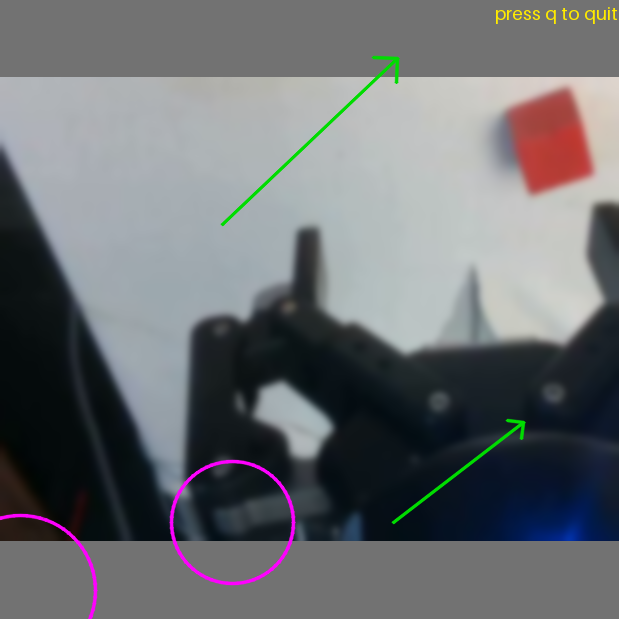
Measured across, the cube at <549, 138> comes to 4.9 cm.
